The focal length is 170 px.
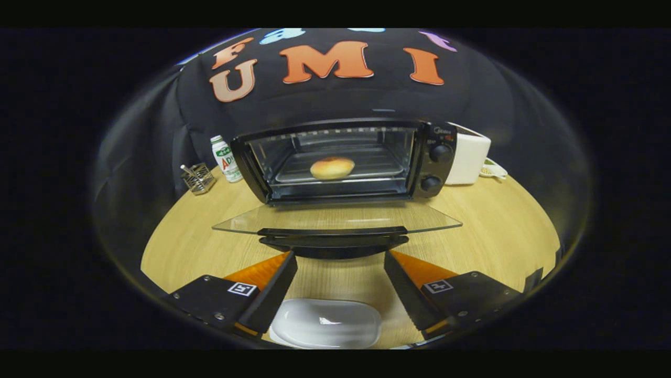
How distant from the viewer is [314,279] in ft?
0.696

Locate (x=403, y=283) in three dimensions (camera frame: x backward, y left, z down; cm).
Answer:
(-9.8, -4.4, 6.9)

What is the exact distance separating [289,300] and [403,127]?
30.6 centimetres

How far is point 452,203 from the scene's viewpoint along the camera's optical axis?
308 mm

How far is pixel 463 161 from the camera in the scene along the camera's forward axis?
0.297 meters

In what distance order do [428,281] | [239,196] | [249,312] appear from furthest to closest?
[239,196] → [428,281] → [249,312]

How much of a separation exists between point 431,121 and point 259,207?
0.388 m

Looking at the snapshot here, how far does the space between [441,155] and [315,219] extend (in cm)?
24.7

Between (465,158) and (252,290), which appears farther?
(465,158)

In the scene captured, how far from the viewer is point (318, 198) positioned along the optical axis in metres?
0.326

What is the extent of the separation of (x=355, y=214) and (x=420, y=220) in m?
0.121

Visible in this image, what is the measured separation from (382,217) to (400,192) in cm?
6.3

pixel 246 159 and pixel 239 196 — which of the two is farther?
pixel 239 196

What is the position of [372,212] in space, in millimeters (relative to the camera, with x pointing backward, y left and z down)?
(-317, -60, 35)

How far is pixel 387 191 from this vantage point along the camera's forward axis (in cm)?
31.1

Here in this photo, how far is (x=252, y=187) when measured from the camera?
0.987 ft

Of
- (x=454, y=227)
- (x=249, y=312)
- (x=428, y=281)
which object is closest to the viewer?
(x=249, y=312)

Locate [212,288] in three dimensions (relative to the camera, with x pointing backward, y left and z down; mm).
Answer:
(-62, 74, 61)

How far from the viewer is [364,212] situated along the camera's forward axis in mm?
321

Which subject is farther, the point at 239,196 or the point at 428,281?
the point at 239,196

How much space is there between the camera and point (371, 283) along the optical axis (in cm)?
19.7

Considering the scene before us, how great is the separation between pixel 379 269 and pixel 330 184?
0.183m

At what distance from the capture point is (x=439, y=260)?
21.0 cm
